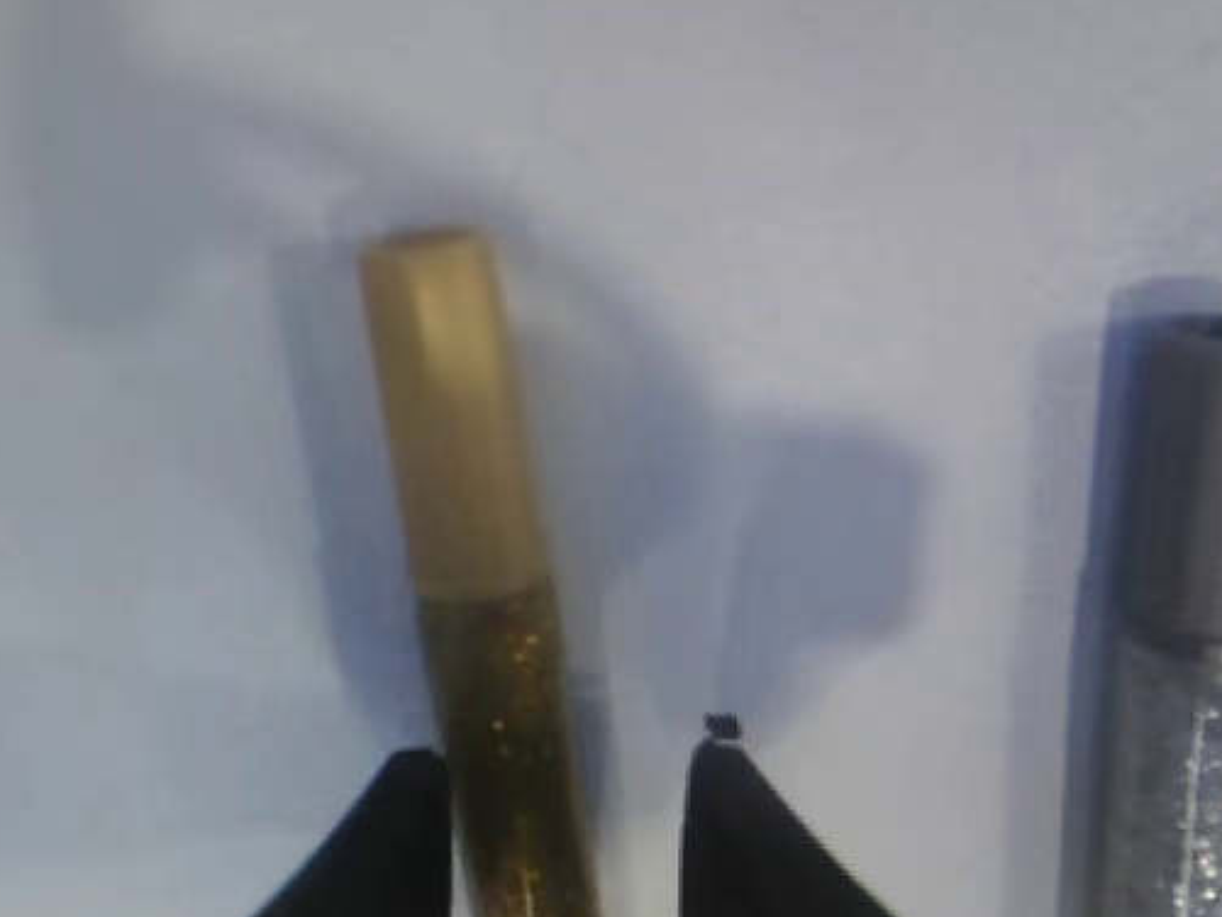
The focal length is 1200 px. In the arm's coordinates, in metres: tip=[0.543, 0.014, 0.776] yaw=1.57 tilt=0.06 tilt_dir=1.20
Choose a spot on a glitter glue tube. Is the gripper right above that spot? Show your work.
Glitter glue tube: at (430, 281)
Where the gripper would land: (568, 817)
Error right in the picture: about -0.013 m
Error up in the picture: about 0.055 m
Picture right, in the arm's axes = (cos(yaw), sin(yaw)) = (cos(1.57), sin(1.57)) = (0.001, 1.000)
Picture up, in the arm's axes = (-sin(yaw), cos(yaw)) = (-1.000, 0.001)
Move = error right * picture right + error up * picture up = -0.013 * (0.001, 1.000) + 0.055 * (-1.000, 0.001) = (-0.055, -0.013) m
Goal = tip + move = (0.543, 0.014) + (-0.055, -0.013) = (0.488, 0.001) m
Distance to move = sqrt((-0.055)^2 + (-0.013)^2) = 0.057 m
Lined up (within 0.02 m)? 0.057 >= 0.02, so no
